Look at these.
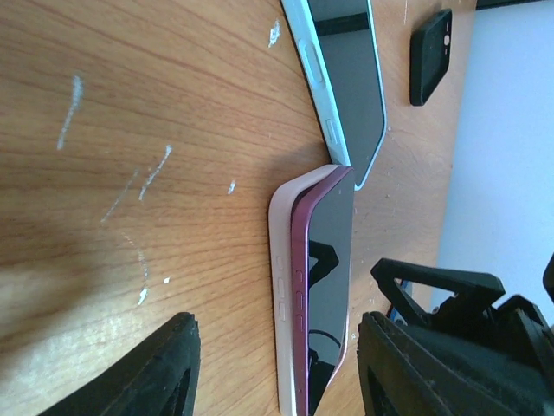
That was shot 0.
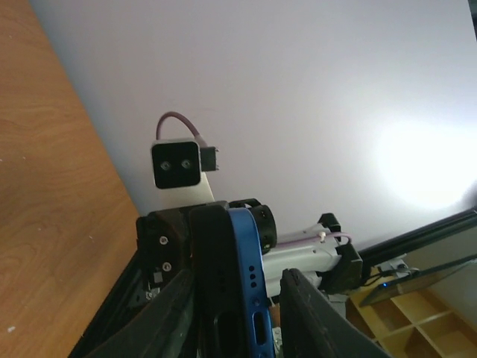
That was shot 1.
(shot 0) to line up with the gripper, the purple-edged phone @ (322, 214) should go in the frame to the left.
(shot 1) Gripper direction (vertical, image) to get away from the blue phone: down.
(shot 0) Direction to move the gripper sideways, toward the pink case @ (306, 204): right.
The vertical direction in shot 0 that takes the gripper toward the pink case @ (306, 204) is up.
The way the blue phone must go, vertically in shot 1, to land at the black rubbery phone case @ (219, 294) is down.
